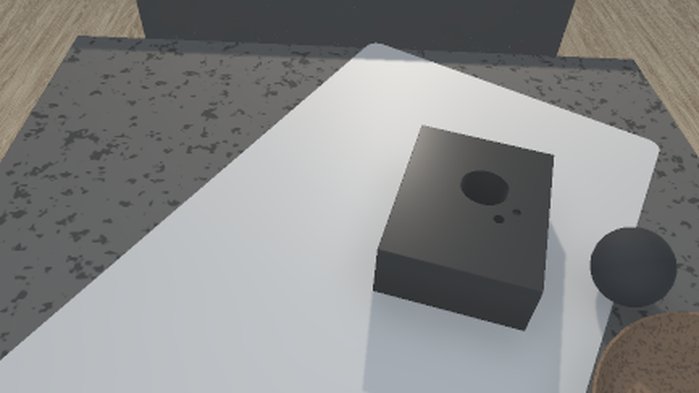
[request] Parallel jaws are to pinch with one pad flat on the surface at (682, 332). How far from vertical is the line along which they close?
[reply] about 44°
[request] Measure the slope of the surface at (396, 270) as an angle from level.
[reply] about 90°
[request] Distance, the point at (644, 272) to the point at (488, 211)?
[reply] about 4.3 in
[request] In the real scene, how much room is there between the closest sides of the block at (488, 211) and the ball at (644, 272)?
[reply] about 1.4 in
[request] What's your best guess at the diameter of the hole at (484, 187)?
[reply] about 1.5 in
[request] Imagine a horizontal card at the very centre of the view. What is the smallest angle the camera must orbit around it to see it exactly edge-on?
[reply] about 45°
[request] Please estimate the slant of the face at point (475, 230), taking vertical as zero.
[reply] about 90°
